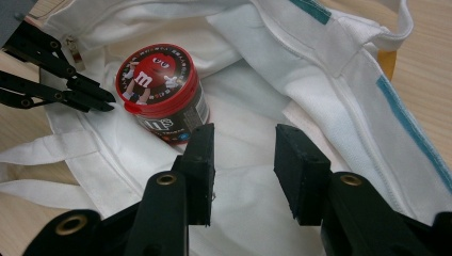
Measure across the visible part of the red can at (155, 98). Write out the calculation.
Actual size ≈ 5.9 cm
Edges: (129, 111), (198, 79)
Apparent size = √((198 - 129)² + (111 - 79)²) = 76 px
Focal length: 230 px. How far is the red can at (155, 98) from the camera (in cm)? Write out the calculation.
Depth = focal length × actual size / apparent size = 230 × 5.9 / 76 = 17.9 cm
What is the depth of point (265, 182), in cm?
16.1
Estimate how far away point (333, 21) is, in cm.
13.9
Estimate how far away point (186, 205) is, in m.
0.060
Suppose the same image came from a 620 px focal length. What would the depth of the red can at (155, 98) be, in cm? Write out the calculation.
Depth = focal length × actual size / apparent size = 620 × 5.9 / 76 = 48.1 cm
